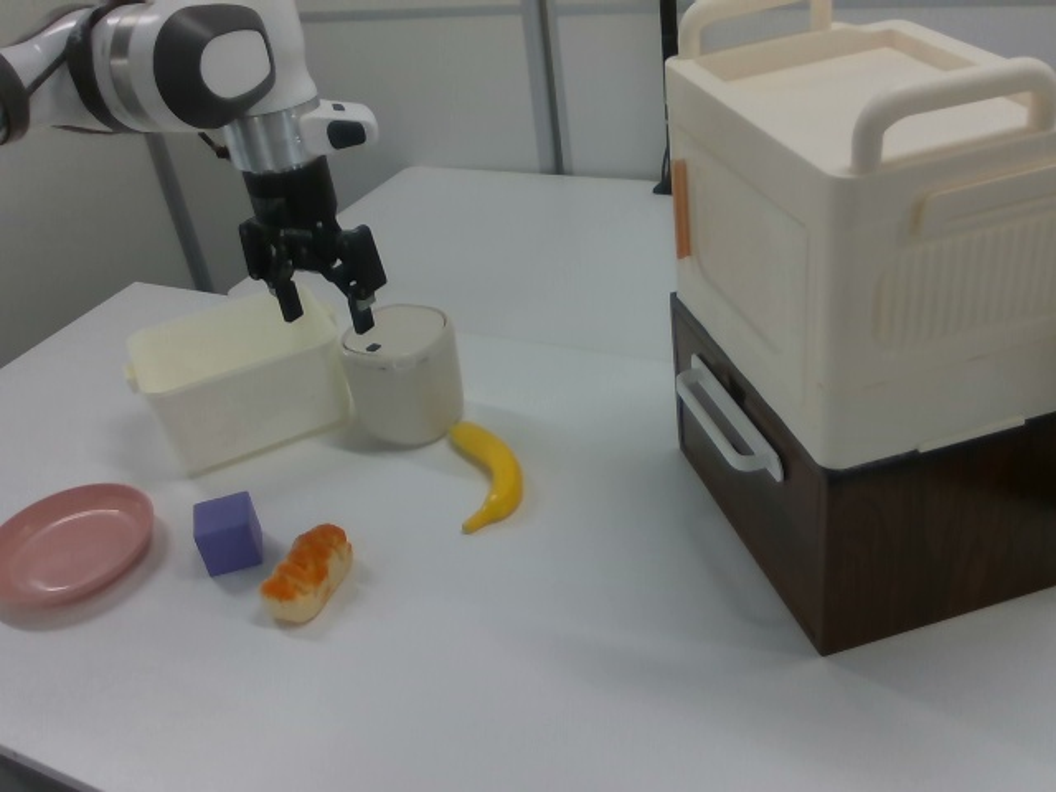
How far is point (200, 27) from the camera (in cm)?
73.5
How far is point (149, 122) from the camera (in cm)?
76.9
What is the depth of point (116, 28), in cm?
74.3
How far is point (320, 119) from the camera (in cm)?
85.2
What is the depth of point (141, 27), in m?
0.73
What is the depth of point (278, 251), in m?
0.93
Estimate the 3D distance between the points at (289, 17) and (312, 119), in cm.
8.2
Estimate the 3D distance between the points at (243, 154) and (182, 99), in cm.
11.3
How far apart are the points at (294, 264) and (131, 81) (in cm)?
24.2
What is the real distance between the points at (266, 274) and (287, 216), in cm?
11.2
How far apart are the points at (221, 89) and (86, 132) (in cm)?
15.5
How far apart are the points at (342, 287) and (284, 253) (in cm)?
6.4
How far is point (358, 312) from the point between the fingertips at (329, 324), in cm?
5.5
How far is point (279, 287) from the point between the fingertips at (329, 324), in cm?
6.0
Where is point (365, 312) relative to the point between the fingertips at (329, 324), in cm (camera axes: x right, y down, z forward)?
4.2, -0.8, -4.3
